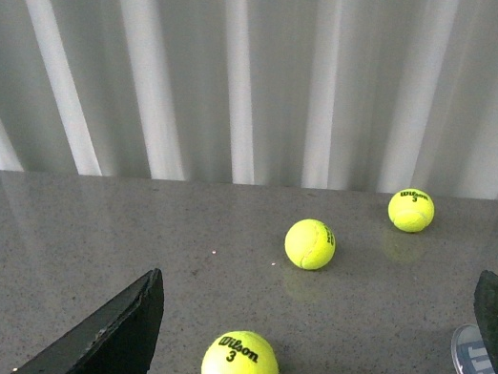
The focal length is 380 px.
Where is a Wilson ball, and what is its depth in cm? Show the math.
Position in the image: (240, 370)
Edges: (200, 372), (279, 372)
Size in pixels = 279 − 200 = 79 px
True size ≈ 6.9 cm
Depth = focal length × true size ÷ size in pixels = 380 × 6.9 ÷ 79 = 33.2 cm
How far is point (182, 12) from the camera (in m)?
0.581
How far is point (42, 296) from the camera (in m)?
0.454
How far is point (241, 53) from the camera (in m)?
0.587
